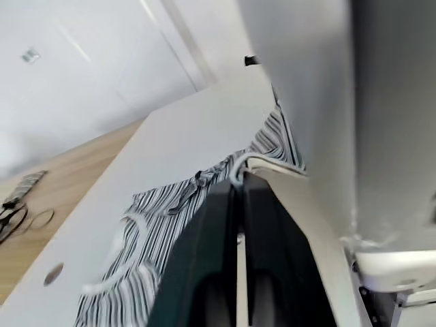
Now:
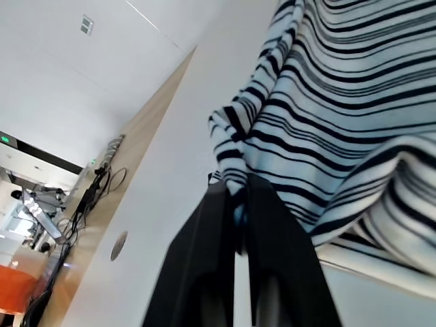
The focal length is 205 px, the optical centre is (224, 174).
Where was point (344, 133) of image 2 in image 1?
hidden
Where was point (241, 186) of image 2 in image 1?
on the gripper
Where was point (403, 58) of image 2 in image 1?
hidden
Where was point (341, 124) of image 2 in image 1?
hidden
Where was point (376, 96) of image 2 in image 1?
hidden
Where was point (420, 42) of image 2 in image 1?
hidden
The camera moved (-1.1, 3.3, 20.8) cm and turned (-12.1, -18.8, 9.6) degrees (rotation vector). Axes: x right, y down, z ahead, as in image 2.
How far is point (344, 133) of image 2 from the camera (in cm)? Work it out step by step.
In image 1: hidden, so can't triangulate
Depth by eye ~ 14.0 cm
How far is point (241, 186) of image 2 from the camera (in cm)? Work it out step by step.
In image 1: it moves with the camera, so can't triangulate
Depth by eye ~ 8.3 cm
